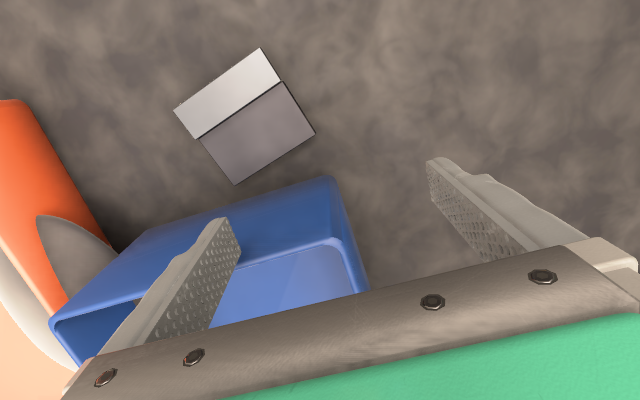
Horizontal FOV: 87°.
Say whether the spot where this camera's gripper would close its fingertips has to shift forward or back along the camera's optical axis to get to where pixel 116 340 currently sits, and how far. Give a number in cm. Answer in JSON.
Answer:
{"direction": "back", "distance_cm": 8.2}

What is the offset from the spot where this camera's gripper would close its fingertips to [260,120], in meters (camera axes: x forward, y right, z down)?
(0.102, -0.056, -0.073)

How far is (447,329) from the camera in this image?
0.192 ft

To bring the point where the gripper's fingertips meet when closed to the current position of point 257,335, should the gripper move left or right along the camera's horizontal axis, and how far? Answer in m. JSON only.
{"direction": "left", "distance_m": 0.018}

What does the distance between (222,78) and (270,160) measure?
77 mm

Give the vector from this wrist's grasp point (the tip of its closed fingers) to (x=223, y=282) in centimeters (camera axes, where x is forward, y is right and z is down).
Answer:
(-2.5, -5.1, 3.4)

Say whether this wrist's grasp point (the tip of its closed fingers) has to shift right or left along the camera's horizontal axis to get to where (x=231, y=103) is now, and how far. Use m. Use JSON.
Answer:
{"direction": "left", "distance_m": 0.077}

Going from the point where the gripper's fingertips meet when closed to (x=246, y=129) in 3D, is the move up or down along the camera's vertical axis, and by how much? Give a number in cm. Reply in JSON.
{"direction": "up", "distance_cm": 6.6}

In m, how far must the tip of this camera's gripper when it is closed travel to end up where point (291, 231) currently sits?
0.041

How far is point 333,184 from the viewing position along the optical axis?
0.943 ft

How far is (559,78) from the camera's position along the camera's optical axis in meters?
0.283

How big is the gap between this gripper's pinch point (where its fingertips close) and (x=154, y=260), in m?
0.145

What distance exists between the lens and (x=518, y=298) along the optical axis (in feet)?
0.197

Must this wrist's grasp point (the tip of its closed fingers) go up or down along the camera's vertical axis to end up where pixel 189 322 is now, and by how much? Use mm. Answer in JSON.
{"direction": "down", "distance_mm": 41}

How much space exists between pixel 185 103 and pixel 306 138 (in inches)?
4.07

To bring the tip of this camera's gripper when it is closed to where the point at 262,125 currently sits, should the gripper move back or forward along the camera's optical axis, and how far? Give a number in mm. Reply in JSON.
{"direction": "forward", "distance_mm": 103}

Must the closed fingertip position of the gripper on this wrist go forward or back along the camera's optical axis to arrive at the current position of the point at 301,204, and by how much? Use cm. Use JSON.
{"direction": "forward", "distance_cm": 7.0}

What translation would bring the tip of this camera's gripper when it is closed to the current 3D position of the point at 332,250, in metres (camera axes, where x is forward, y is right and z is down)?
(0.152, 0.008, 0.046)

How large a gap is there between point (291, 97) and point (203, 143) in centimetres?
8.7

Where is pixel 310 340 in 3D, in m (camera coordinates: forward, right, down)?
(0.065, -0.002, 0.027)
